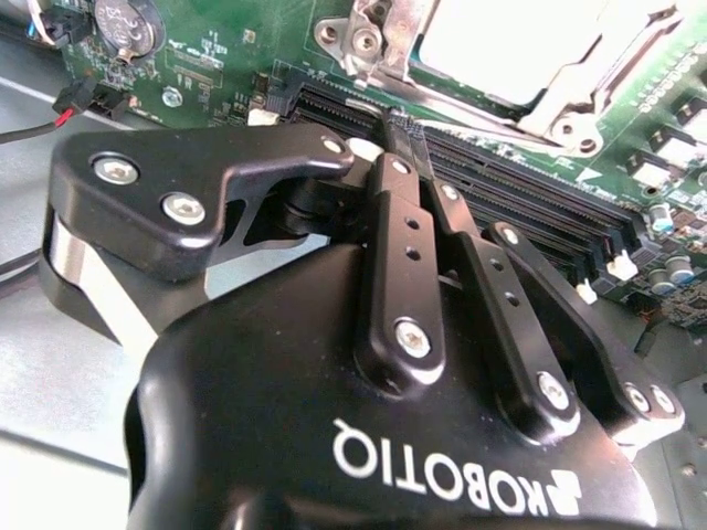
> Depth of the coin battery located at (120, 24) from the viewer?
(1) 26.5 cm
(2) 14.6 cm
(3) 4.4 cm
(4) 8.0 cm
2
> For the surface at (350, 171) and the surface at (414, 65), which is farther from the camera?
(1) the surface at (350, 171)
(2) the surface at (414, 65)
2
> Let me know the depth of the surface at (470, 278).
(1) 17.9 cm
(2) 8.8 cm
2
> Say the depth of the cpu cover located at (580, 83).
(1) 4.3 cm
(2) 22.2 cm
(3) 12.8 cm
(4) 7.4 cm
3
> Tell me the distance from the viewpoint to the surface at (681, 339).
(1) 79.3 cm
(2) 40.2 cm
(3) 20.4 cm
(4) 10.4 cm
3
